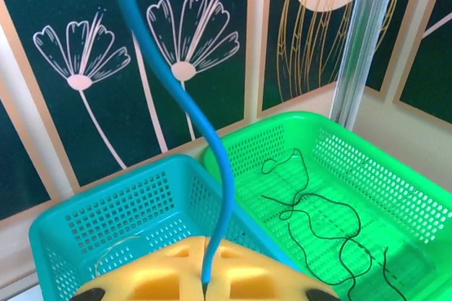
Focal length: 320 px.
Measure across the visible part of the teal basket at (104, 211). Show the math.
Real size: about 26.0 cm
Edges: (37, 272), (211, 177)
Apparent size = sqrt((211 - 37)^2 + (272 - 177)^2) = 198 px
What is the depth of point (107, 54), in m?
0.404
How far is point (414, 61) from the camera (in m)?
0.582
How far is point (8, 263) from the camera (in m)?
0.485
